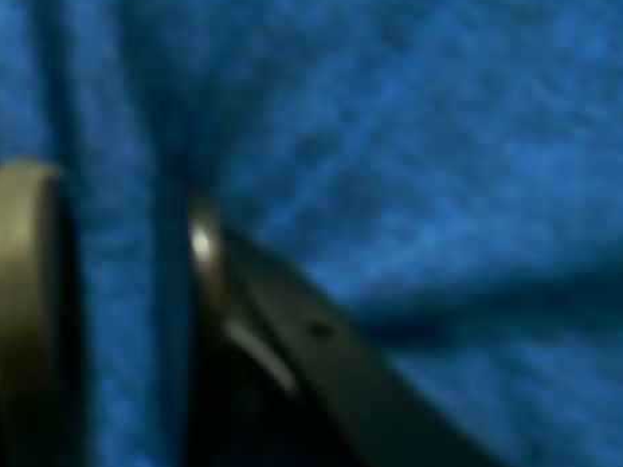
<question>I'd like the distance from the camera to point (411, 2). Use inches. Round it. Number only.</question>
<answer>5</answer>
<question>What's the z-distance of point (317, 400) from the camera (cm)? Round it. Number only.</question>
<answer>7</answer>
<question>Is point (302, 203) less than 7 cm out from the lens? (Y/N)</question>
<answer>N</answer>
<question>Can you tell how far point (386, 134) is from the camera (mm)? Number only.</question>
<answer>136</answer>
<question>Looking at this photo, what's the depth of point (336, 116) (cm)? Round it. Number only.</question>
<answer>13</answer>
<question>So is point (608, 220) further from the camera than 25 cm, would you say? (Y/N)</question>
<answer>N</answer>
